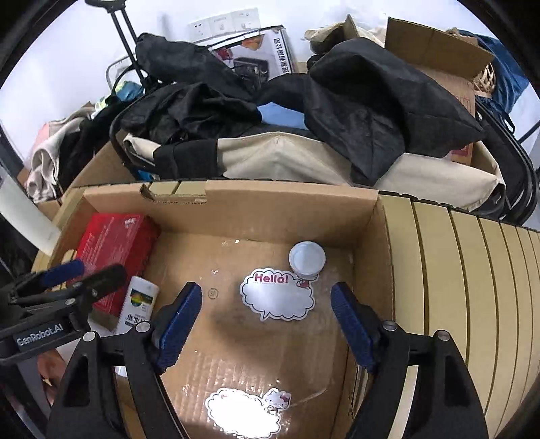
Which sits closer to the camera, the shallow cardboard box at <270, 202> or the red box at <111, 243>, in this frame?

the shallow cardboard box

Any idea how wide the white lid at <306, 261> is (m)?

roughly 0.030 meters

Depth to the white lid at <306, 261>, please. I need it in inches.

roughly 6.4 inches

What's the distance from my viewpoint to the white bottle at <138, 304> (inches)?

roughly 5.6 inches

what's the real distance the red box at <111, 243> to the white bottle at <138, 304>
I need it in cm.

roughly 7.6 centimeters

